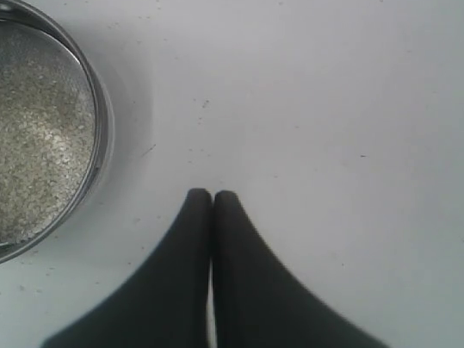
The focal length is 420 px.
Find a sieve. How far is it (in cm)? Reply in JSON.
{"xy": [25, 121], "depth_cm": 38.0}
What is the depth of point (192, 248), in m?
0.091
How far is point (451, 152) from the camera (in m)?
0.374
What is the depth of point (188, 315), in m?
0.066
